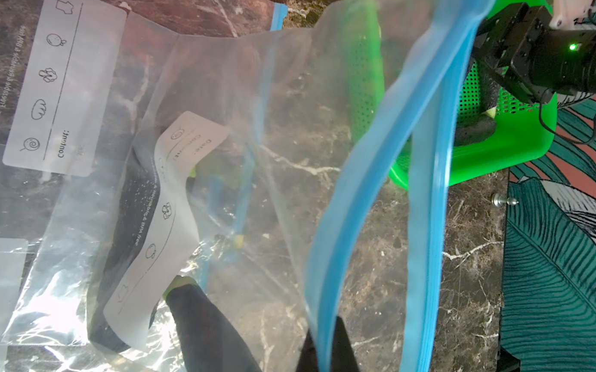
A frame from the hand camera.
Tell me how much more distant the spot at (527, 315) is than the spot at (80, 316).
a) 20.2 centimeters
b) 44.9 centimeters
c) 13.5 centimeters
d) 30.1 centimeters
-> d
Tell me how much more distant the spot at (591, 262) is than the spot at (26, 253).
a) 15.5 centimeters
b) 34.0 centimeters
c) 22.9 centimeters
d) 10.4 centimeters
-> c
I want to know how far the spot at (570, 171) is from the camera.
a) 51.3 centimeters
b) 210.8 centimeters
c) 104.0 centimeters
-> a
